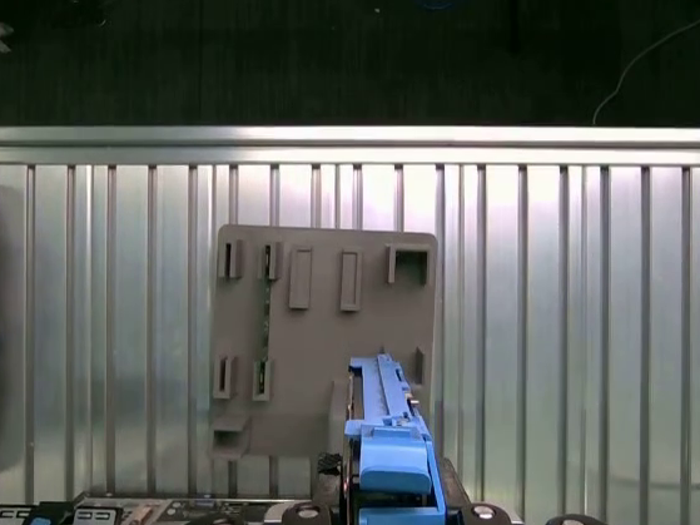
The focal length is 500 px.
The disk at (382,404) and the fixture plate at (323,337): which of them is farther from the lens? fixture plate
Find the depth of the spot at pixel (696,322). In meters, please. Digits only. 0.47
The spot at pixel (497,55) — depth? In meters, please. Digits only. 1.29
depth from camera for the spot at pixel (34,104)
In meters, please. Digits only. 1.30
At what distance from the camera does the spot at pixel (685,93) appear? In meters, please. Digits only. 1.29
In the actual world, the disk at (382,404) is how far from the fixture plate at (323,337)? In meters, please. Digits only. 0.29
